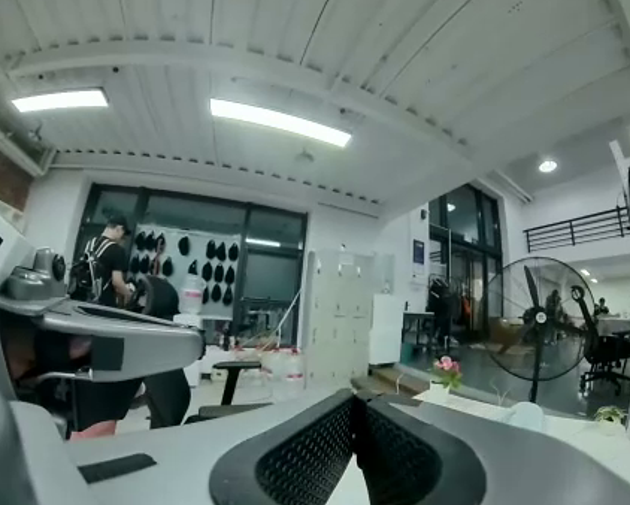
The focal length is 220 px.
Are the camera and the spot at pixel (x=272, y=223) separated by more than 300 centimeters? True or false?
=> True.
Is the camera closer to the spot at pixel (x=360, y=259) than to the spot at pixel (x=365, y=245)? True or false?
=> True.
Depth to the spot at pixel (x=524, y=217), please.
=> Around 553 centimeters.
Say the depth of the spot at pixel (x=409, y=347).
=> Around 299 centimeters.
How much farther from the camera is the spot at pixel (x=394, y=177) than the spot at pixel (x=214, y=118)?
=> Around 74 centimeters.
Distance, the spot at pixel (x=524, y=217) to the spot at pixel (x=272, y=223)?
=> Around 775 centimeters.
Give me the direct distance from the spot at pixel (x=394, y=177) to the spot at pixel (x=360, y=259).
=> Around 127 centimeters.
